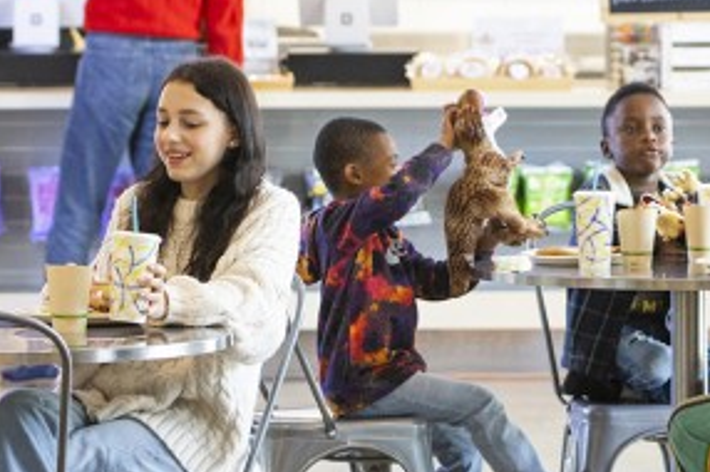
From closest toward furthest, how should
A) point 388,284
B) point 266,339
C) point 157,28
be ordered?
point 266,339
point 388,284
point 157,28

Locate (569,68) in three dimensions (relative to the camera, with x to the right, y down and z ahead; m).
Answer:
(0.75, -0.59, 13.14)

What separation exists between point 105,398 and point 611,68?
6660mm

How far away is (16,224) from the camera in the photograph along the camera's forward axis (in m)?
13.3

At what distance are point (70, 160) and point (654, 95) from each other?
3889 mm

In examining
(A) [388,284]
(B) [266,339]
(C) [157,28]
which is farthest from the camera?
(C) [157,28]

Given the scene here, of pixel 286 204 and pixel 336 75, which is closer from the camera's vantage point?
pixel 286 204

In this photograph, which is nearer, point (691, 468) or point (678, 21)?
point (691, 468)

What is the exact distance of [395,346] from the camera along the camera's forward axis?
299 inches

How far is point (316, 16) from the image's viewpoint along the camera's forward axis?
13170 millimetres

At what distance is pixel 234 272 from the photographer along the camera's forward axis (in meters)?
6.48

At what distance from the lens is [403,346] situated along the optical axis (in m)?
7.61

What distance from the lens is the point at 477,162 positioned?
24.1 feet

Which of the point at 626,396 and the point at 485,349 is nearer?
the point at 626,396

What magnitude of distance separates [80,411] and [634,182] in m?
2.33

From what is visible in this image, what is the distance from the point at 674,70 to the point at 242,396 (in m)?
6.46

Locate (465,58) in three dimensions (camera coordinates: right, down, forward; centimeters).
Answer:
(39, -62, 1313)

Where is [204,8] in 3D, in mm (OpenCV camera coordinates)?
(-474, -717, 11813)

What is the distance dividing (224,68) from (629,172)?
6.52ft

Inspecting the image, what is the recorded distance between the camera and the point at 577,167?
13.2 meters

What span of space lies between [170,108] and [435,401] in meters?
1.23

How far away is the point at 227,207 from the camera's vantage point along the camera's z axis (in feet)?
21.8

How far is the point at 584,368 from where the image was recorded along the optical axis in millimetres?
8098
